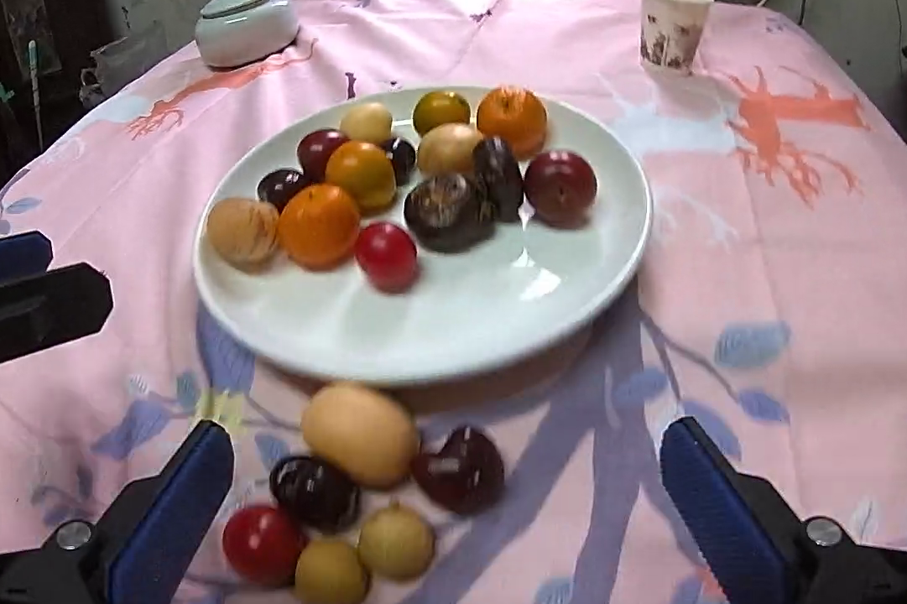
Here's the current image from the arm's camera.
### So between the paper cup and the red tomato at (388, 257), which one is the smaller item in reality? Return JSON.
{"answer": "red tomato"}

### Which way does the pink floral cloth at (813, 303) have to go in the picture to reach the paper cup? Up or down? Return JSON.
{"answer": "up"}

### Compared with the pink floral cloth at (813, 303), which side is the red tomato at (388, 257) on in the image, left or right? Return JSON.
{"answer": "left"}

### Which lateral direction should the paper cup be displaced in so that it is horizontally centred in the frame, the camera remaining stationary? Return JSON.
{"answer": "left"}

